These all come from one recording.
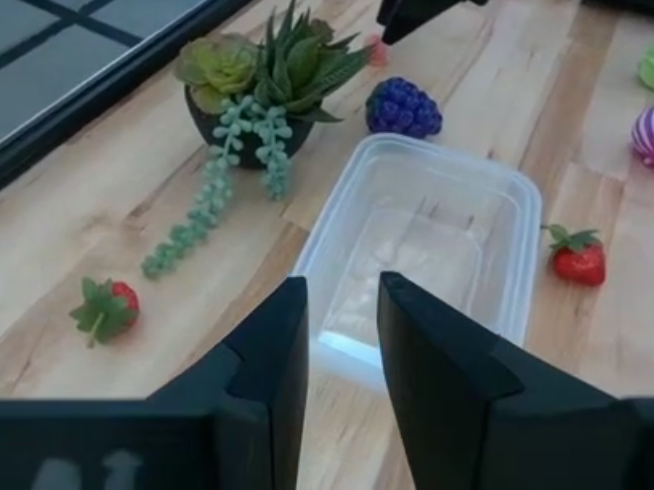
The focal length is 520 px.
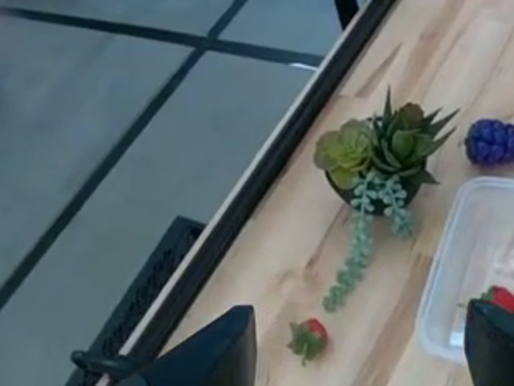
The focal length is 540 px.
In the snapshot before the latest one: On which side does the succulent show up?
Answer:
left
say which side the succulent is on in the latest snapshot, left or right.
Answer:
right
